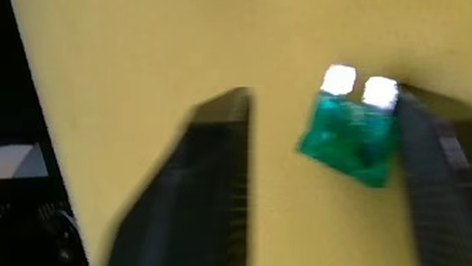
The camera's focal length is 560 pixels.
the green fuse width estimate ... 0.6 inches
